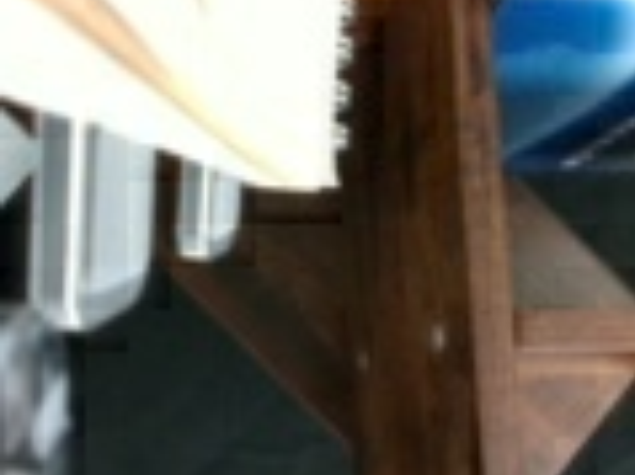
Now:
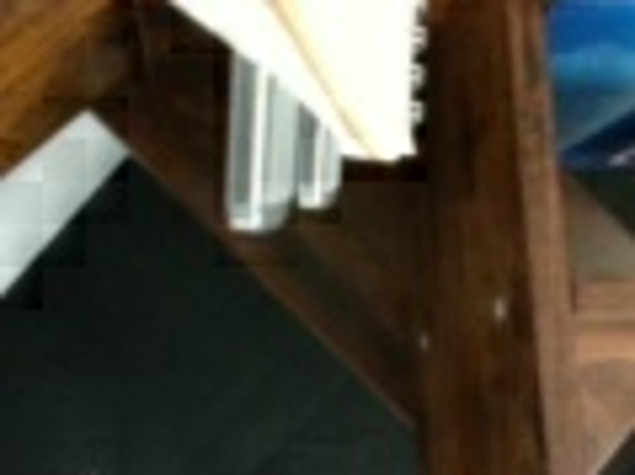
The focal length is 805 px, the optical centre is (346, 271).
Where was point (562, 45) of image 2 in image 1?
[512, 46]
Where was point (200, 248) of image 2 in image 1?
hidden
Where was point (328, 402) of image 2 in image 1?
[271, 409]
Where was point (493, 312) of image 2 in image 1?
[433, 339]
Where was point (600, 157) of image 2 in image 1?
[552, 160]
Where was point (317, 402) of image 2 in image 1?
[260, 409]
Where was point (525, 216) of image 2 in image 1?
[466, 238]
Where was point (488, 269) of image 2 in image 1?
[427, 292]
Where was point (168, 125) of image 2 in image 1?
hidden
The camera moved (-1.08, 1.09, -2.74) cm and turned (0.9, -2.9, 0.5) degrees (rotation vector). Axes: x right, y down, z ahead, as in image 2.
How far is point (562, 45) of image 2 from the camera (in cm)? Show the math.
Same point in image 1: (512, 46)
Lens distortion: small
Without the rotation = (512, 46) rotated by (-0.9, 2.9, -0.5) degrees = (552, 55)
Parallax in x = 552 − 562 = -10 px
Pixels from centre = 552 − 346 = 206 px
Depth = (focal length × move right − pixels from centre × move ahead) ÷ parallax = (805 × (-1.08) − 206 × (-2.74)) ÷ (-10) = (-869.4 − (-564.44)) ÷ (-10) = -304.96 ÷ (-10) = 30.5 cm
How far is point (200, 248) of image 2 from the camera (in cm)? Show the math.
Same point in image 1: hidden, so can't triangulate
Depth ≈ 65.1 cm
